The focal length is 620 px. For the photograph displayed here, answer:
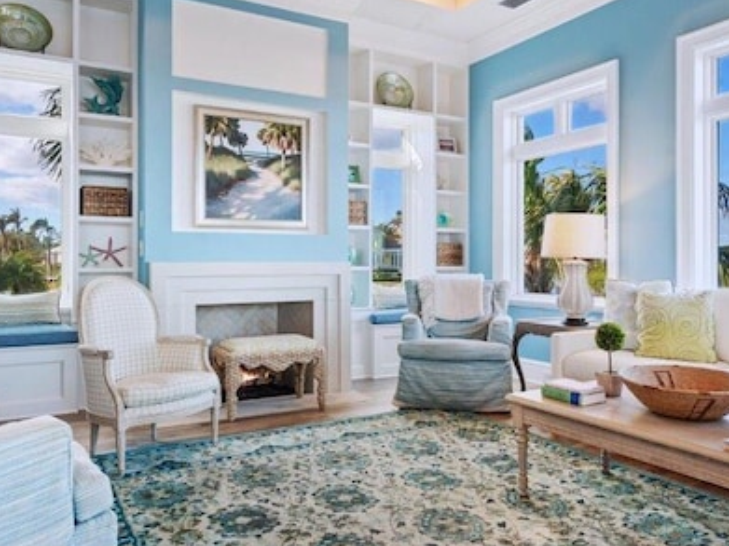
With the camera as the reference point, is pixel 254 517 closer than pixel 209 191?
Yes

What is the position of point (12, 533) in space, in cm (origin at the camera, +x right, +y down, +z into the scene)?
(-84, 62, 152)

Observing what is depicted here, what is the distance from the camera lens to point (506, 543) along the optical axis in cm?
223

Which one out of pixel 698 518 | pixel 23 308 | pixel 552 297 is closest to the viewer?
pixel 698 518

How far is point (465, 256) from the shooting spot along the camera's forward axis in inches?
239

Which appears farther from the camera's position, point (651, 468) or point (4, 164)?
point (4, 164)

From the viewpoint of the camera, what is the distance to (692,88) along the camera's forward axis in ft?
12.9

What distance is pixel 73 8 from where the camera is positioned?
442 cm

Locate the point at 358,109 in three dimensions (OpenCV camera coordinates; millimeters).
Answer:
(-42, -1453, 5492)

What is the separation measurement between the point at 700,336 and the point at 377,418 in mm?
2000

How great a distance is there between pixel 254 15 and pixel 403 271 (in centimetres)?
262

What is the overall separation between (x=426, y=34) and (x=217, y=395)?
3.83 meters

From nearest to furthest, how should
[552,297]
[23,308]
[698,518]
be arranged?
1. [698,518]
2. [23,308]
3. [552,297]

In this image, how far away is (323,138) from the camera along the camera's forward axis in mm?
4903

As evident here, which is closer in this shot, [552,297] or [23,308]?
[23,308]

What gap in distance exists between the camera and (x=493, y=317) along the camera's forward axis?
15.0 ft

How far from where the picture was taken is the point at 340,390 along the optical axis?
4.89 metres

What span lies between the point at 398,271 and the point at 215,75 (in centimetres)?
246

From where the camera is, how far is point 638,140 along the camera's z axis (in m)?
4.29

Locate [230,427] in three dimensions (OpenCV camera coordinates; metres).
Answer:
(-0.84, 0.98, 3.96)

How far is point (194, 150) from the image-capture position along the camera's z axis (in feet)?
14.7

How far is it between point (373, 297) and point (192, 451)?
8.50 feet

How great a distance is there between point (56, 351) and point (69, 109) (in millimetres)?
1765
